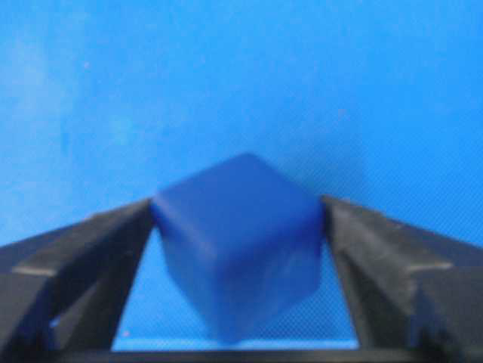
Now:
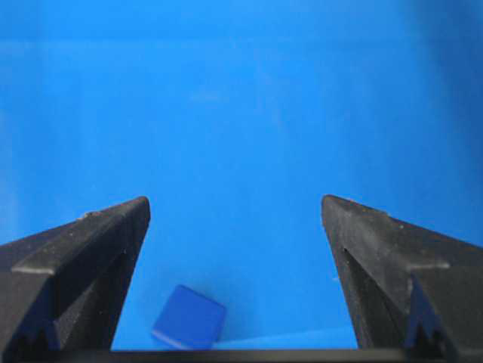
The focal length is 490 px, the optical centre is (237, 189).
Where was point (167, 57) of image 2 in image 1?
out of view
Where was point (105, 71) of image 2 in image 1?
out of view
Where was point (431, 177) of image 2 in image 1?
out of view
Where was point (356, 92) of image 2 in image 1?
out of view
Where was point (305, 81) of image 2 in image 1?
out of view
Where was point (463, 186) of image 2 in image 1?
out of view
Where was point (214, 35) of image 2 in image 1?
out of view
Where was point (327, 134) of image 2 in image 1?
out of view
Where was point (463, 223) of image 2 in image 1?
out of view
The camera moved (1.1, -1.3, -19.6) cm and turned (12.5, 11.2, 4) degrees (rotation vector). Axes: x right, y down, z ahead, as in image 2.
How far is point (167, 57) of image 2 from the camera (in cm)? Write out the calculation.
Same point in image 1: out of view, so can't triangulate
Estimated depth ≈ 47.2 cm
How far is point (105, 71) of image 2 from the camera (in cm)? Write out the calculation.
Same point in image 1: out of view, so can't triangulate
Estimated depth ≈ 45.9 cm
